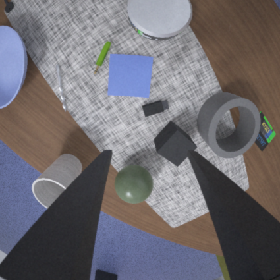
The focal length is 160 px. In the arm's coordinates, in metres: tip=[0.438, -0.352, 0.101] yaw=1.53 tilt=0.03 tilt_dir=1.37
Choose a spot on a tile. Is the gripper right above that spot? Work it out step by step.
Tile: at (130, 75)
Where the gripper would land: (143, 110)
Offset right in the picture ≈ -0.020 m
Offset up in the picture ≈ 0.054 m
Picture right, in the arm's axes = (cos(yaw), sin(yaw)) = (cos(1.53), sin(1.53)) = (0.041, 0.999)
Picture up, in the arm's axes = (-sin(yaw), cos(yaw)) = (-0.999, 0.041)
Move = offset right × picture right + offset up × picture up = -0.020 × (0.041, 0.999) + 0.054 × (-0.999, 0.041) = (-0.055, -0.018) m
New position = tip + move = (0.438, -0.352) + (-0.055, -0.018) = (0.383, -0.370) m
Length of the move = √((-0.055)² + (-0.018)²) = 0.058 m
Lined up (within 0.02 m)? 0.058 ≥ 0.02, so no
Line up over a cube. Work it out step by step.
Cube: at (174, 143)
Where the gripper would land: (143, 110)
Offset right in the picture ≈ 0.043 m
Offset up in the picture ≈ -0.036 m
Picture right, in the arm's axes = (cos(yaw), sin(yaw)) = (cos(1.53), sin(1.53)) = (0.041, 0.999)
Picture up, in the arm's axes = (-sin(yaw), cos(yaw)) = (-0.999, 0.041)
Move = offset right × picture right + offset up × picture up = 0.043 × (0.041, 0.999) + (-0.036) × (-0.999, 0.041) = (0.038, 0.041) m
New position = tip + move = (0.438, -0.352) + (0.038, 0.041) = (0.476, -0.311) m
Length of the move = √(0.038² + 0.041²) = 0.056 m
Lined up before the move (within 0.02 m)? 0.056 ≥ 0.02, so no
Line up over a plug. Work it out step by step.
Plug: at (155, 107)
Where the gripper would land: (143, 110)
Offset right in the picture ≈ 0.017 m
Offset up in the picture ≈ 0.007 m
Picture right, in the arm's axes = (cos(yaw), sin(yaw)) = (cos(1.53), sin(1.53)) = (0.041, 0.999)
Picture up, in the arm's axes = (-sin(yaw), cos(yaw)) = (-0.999, 0.041)
Move = offset right × picture right + offset up × picture up = 0.017 × (0.041, 0.999) + 0.007 × (-0.999, 0.041) = (-0.006, 0.017) m
New position = tip + move = (0.438, -0.352) + (-0.006, 0.017) = (0.432, -0.335) m
Length of the move = √((-0.006)² + 0.017²) = 0.018 m
Lined up before the move (within 0.02 m)? 0.018 < 0.02, so yes
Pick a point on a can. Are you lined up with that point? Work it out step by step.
Can: at (159, 11)
Where the gripper would land: (143, 110)
Offset right in the picture ≈ 0.014 m
Offset up in the picture ≈ 0.143 m
Picture right, in the arm's axes = (cos(yaw), sin(yaw)) = (cos(1.53), sin(1.53)) = (0.041, 0.999)
Picture up, in the arm's axes = (-sin(yaw), cos(yaw)) = (-0.999, 0.041)
Move = offset right × picture right + offset up × picture up = 0.014 × (0.041, 0.999) + 0.143 × (-0.999, 0.041) = (-0.142, 0.020) m
New position = tip + move = (0.438, -0.352) + (-0.142, 0.020) = (0.296, -0.332) m
Length of the move = √((-0.142)² + 0.020²) = 0.143 m
Lined up (within 0.02 m)? 0.143 ≥ 0.02, so no
